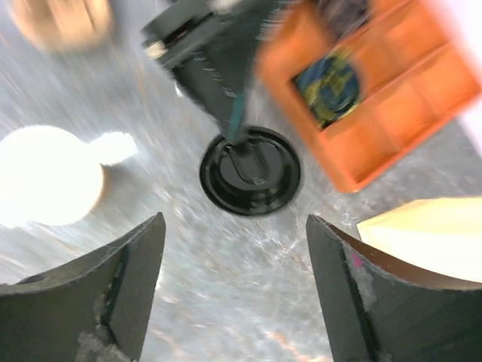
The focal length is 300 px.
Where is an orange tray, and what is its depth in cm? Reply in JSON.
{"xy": [417, 81], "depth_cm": 42.0}
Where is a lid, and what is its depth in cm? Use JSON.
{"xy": [250, 179], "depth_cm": 40.4}
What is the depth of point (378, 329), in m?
0.075
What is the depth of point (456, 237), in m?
0.261
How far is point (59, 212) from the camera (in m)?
0.286
